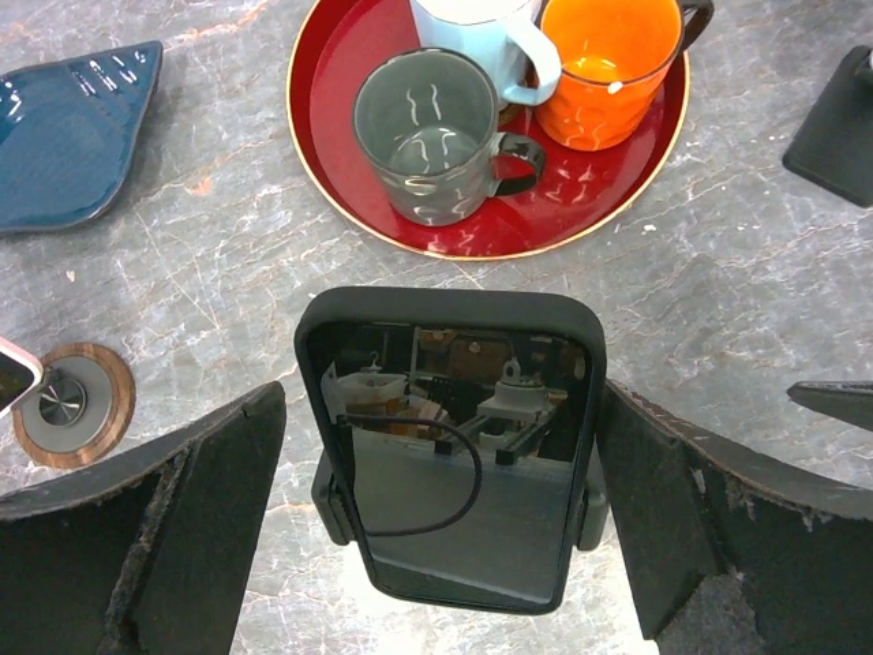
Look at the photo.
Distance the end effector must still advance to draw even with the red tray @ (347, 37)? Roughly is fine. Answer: Close to 16 in.
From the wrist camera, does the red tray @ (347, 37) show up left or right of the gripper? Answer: Left.
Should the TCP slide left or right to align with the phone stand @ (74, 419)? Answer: Should be left.
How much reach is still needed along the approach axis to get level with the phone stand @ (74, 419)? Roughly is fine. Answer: About 5 in, forward only.
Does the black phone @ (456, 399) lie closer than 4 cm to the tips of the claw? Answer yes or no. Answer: yes
